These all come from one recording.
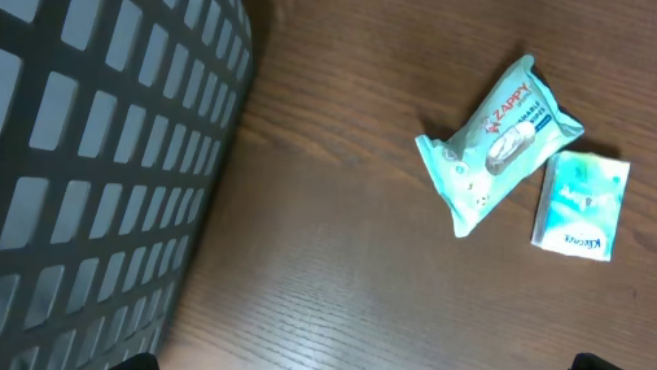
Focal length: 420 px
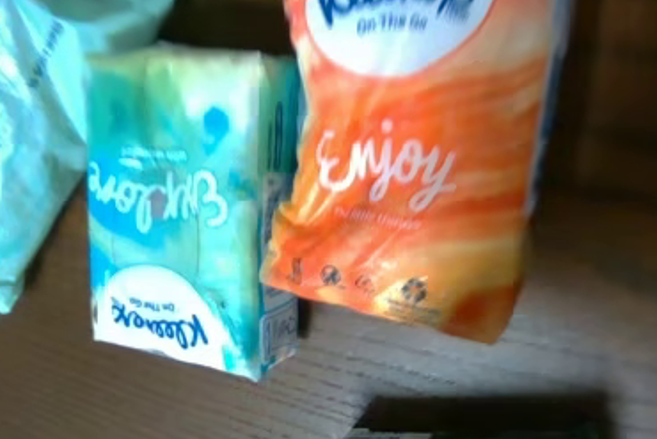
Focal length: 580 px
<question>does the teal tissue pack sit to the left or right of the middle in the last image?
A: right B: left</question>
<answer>B</answer>
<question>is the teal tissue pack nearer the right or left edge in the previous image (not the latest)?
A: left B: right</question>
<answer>B</answer>
